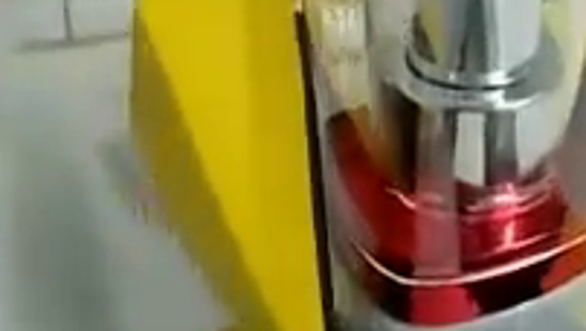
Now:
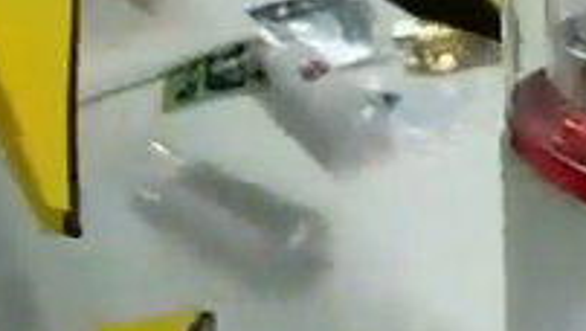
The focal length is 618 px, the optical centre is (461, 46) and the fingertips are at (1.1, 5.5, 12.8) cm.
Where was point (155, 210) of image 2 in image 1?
[116, 167]
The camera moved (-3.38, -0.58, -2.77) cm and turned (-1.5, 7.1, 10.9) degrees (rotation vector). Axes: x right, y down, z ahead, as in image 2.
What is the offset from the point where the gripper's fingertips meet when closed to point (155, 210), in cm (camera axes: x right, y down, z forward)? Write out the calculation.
Match in image 1: (116, 167)
Lens distortion: large, but it mostly cancels out here
With the camera's turn undone = (116, 167) rotated by (1.5, -7.1, -10.9) degrees = (42, 234)
Shift in x = 42 - 155 = -113 px
Pixels from centre = 42 - 461 = -419 px
Depth = (focal length * move right - pixels from centre * move ahead) / shift = (618 * (-3.38) - (-419) * (-2.77)) / (-113) = (-2088.84 - 1160.63) / (-113) = -3249.47 / (-113) = 28.8 cm
Right of the camera ≈ -16.1 cm
Down from the camera ≈ 8.6 cm
From the fingertips = (right, down, depth) - fingertips = (-16.1, 8.6, 28.8) - (1.1, 5.5, 12.8) = (-17.2, 3.1, 16.0) cm
Between the fingers? no
